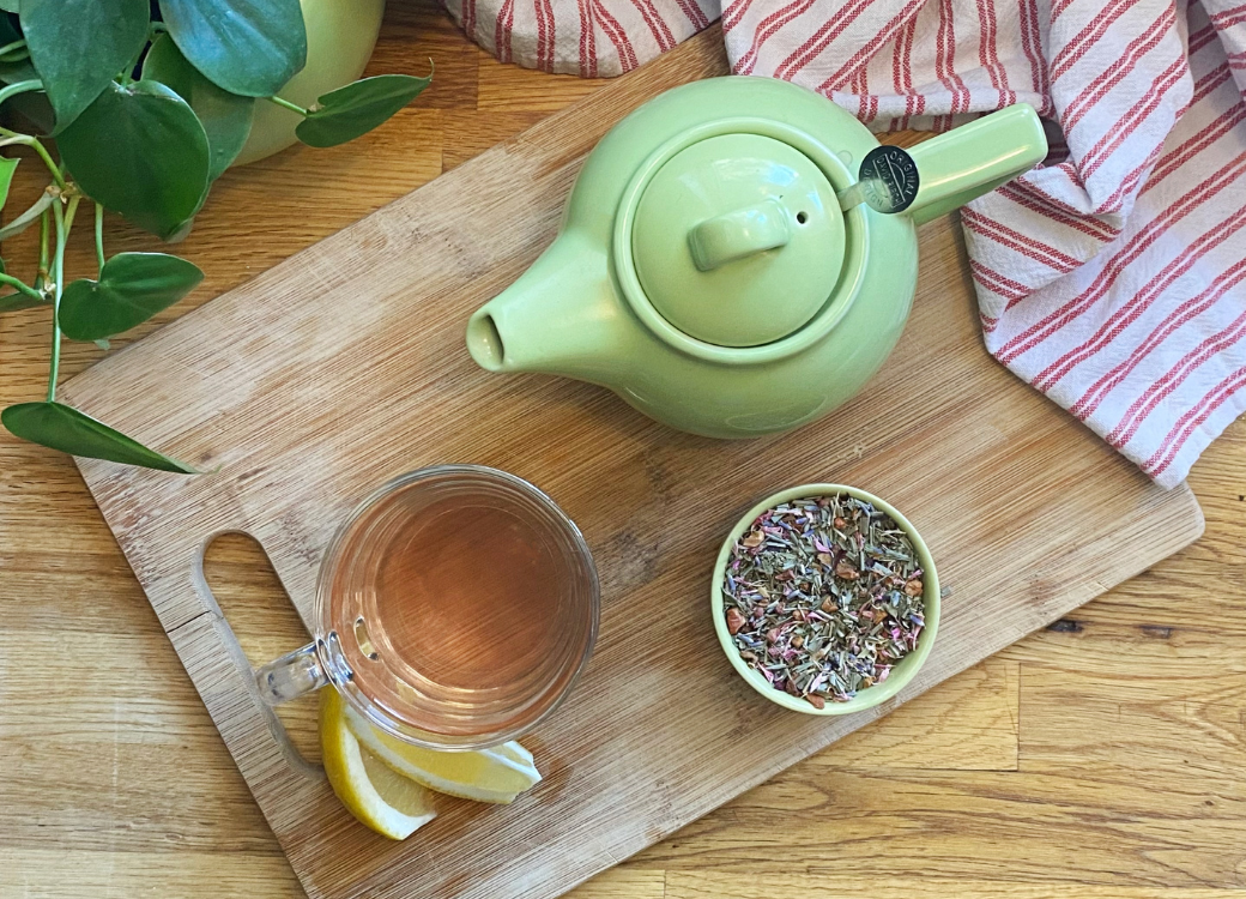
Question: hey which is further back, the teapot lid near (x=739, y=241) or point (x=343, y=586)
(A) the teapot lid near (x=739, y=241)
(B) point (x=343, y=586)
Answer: (B) point (x=343, y=586)

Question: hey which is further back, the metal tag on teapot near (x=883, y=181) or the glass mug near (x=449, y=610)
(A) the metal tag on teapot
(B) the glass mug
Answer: (B) the glass mug

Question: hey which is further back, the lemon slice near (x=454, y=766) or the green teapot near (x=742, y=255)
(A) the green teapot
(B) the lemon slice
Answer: (B) the lemon slice

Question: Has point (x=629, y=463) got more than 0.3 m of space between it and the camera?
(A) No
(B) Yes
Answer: (B) Yes

